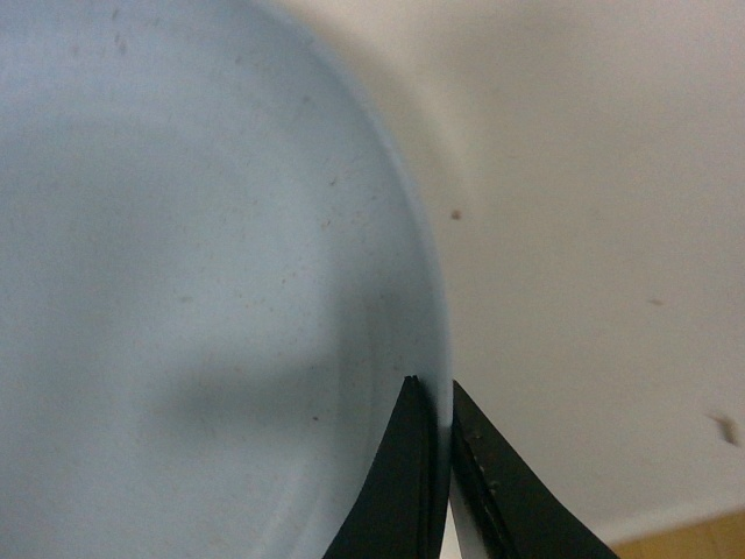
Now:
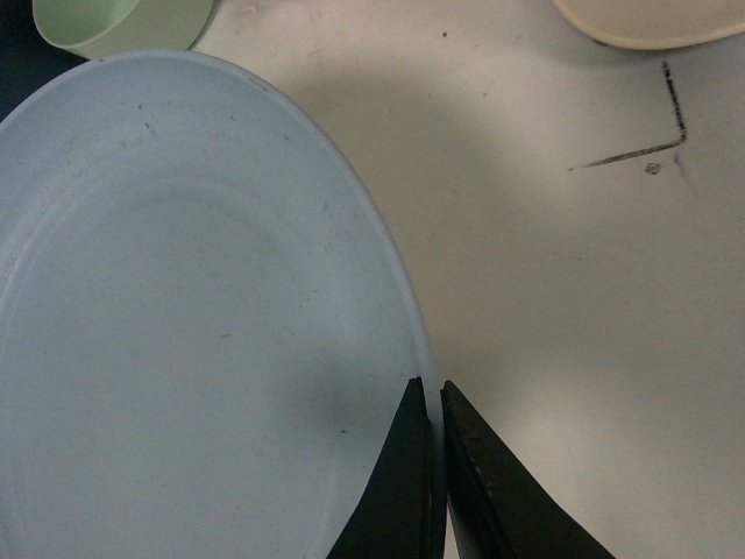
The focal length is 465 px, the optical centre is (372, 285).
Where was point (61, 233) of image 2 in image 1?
out of view
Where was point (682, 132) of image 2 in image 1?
out of view
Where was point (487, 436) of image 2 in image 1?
on the gripper
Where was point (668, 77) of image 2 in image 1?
out of view
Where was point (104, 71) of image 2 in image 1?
out of view
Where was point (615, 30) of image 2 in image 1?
out of view
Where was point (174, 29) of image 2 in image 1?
out of view
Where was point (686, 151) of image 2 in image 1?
out of view
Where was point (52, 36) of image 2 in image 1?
out of view
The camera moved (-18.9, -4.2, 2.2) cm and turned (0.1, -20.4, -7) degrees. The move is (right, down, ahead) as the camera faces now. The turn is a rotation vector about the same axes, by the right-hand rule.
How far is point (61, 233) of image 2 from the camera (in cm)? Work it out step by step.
In image 1: out of view, so can't triangulate
Estimated depth ≈ 17.5 cm
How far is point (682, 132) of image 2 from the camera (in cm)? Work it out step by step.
In image 1: out of view, so can't triangulate
Estimated depth ≈ 17.1 cm
